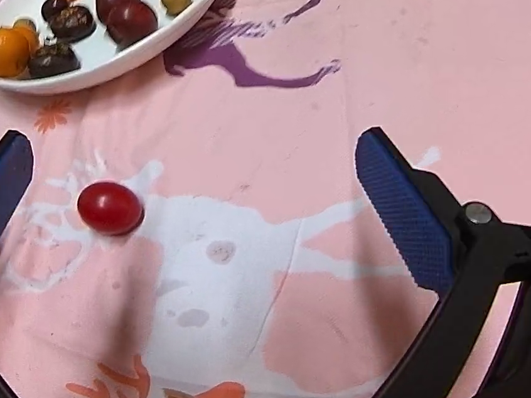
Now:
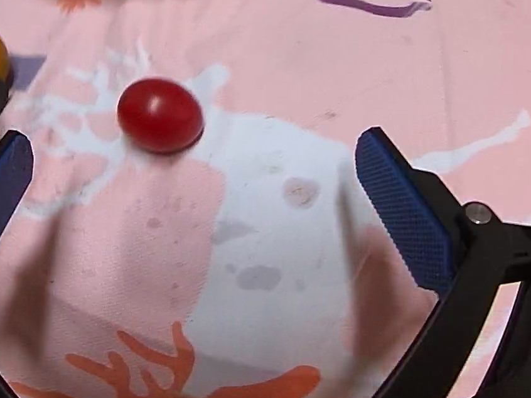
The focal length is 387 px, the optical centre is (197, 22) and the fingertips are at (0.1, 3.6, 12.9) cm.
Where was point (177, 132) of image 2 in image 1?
[121, 219]
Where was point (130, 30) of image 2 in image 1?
[88, 142]
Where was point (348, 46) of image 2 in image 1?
[261, 123]
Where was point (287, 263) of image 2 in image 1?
[212, 306]
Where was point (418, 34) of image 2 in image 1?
[325, 98]
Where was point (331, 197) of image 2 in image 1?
[245, 252]
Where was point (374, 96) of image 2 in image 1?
[283, 164]
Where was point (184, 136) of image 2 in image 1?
[130, 221]
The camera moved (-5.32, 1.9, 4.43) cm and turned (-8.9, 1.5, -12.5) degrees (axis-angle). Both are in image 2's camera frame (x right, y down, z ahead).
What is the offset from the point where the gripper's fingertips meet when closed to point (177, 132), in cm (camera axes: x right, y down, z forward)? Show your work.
In image 1: (121, 219)
Lens distortion: too large to triangulate
Estimated depth ≈ 14.1 cm
Right of the camera = (x − centre x) × depth / focal length = (177 − 197) × 14.1 / 387 = -0.7 cm
Down from the camera = (y − centre y) × depth / focal length = (132 − 22) × 14.1 / 387 = 4.0 cm
From the fingertips = (right, down, depth) − fingertips = (-0.7, 4.0, 14.1) − (0.1, 3.6, 12.9) = (-0.8, 0.4, 1.2) cm
Would closing now pinch that exact spot? maybe
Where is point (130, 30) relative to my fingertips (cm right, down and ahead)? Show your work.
In image 1: (88, 142)
Lens distortion: too large to triangulate
Estimated depth ≈ 20.2 cm
Right of the camera = (x − centre x) × depth / focal length = (130 − 197) × 20.2 / 387 = -3.5 cm
Down from the camera = (y − centre y) × depth / focal length = (30 − 22) × 20.2 / 387 = 0.4 cm
From the fingertips = (right, down, depth) − fingertips = (-3.5, 0.4, 20.2) − (0.1, 3.6, 12.9) = (-3.6, -3.2, 7.3) cm
Would closing now pinch that exact spot? no
